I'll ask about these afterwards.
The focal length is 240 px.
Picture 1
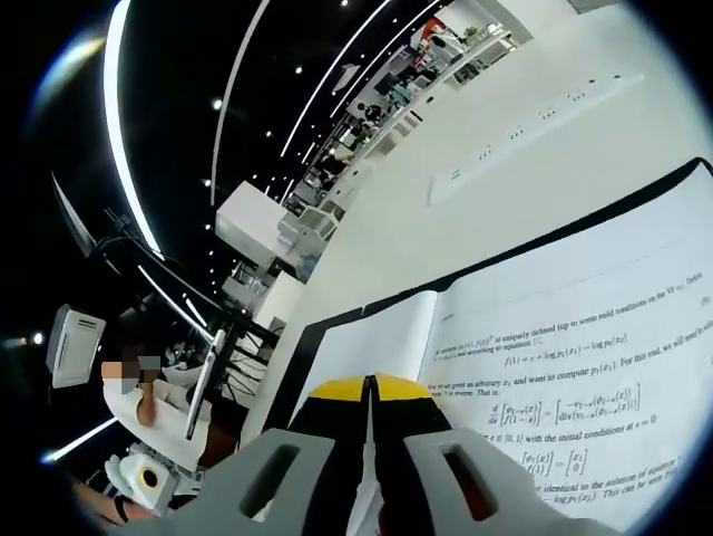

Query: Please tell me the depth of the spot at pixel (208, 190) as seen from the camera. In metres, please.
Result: 3.34
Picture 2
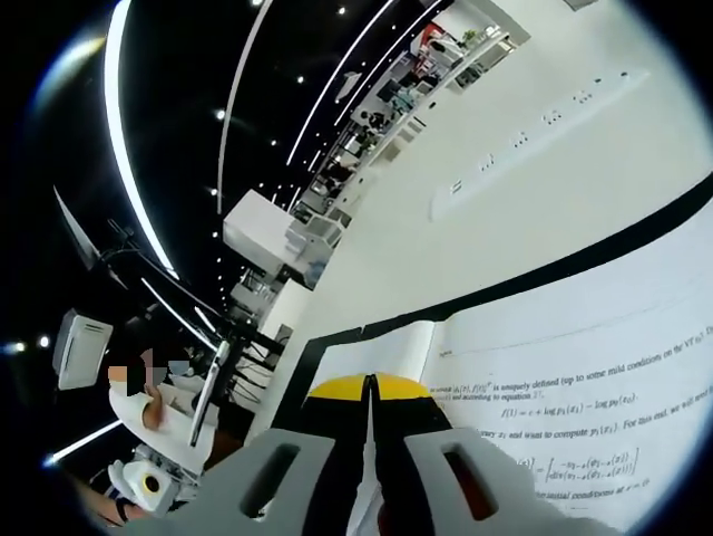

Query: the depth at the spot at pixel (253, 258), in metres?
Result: 4.45
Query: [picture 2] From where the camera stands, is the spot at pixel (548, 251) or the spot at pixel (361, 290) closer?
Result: spot at pixel (548, 251)
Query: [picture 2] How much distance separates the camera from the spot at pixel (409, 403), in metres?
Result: 0.08
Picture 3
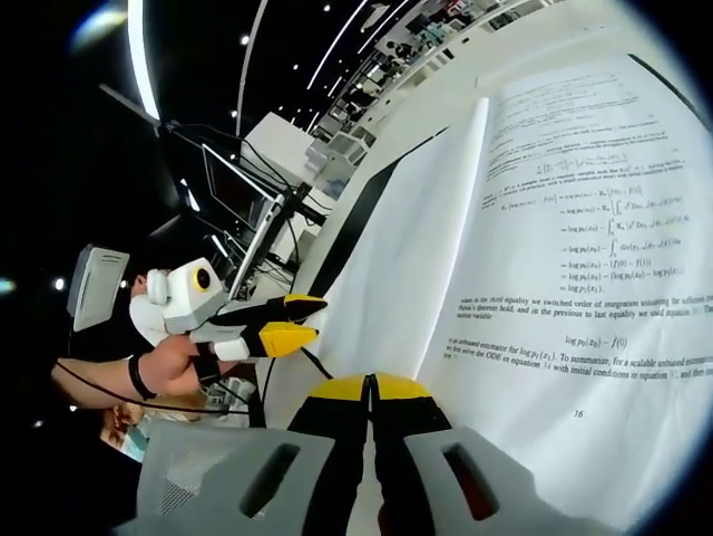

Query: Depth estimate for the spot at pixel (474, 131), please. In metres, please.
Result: 0.17
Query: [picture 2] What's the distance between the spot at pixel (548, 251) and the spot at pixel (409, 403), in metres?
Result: 0.09
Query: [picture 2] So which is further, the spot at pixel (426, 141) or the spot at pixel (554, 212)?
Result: spot at pixel (426, 141)
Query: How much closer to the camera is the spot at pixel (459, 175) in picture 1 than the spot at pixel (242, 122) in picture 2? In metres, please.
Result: 2.40
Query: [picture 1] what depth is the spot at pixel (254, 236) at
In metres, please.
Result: 3.99
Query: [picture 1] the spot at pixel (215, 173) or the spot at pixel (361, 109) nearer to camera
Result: spot at pixel (215, 173)
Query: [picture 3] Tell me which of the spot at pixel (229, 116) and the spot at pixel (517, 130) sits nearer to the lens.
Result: spot at pixel (517, 130)
